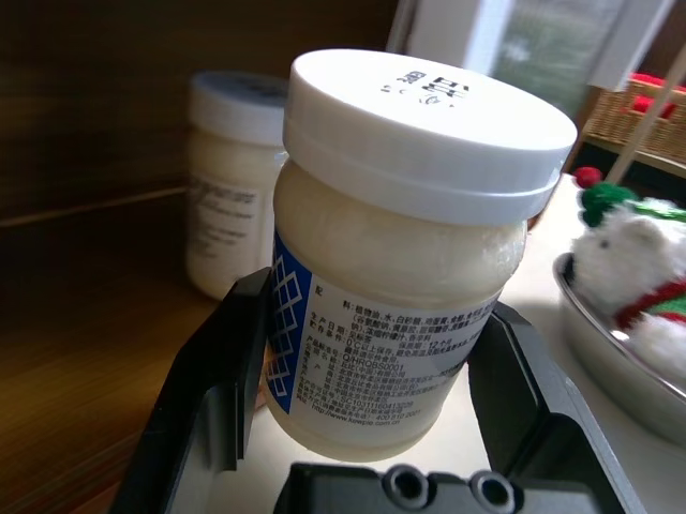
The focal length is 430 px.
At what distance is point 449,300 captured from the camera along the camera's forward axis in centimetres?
7.3

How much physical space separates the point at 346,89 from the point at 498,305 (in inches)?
2.31

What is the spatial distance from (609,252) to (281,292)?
209 millimetres

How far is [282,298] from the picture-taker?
85mm

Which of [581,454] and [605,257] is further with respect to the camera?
[605,257]

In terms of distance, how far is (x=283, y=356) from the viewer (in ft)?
0.302

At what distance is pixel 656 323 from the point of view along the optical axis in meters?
0.193

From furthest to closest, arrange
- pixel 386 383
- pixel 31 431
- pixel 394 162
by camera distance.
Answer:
pixel 31 431, pixel 386 383, pixel 394 162

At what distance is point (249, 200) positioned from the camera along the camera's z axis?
0.161m

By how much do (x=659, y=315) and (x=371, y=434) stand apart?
0.589ft

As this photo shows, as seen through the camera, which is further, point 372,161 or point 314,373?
point 314,373

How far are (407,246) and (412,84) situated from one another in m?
0.031

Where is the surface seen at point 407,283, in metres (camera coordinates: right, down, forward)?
(0.011, 0.004, 0.070)

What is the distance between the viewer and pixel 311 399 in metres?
0.092

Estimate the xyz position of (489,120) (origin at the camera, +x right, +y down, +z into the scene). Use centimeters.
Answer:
(2.3, -2.2, 6.7)

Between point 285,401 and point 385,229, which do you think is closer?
point 385,229

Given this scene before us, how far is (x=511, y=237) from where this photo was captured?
0.074m

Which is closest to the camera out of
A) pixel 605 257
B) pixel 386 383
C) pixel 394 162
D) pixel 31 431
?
pixel 394 162

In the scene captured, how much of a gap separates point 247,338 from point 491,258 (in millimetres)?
46

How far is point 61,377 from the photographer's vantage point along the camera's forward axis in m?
0.148

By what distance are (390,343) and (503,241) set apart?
0.027 metres

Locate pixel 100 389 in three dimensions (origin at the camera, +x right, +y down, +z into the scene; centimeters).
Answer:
(-8.5, 4.6, 14.7)

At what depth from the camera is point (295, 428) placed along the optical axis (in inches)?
4.01
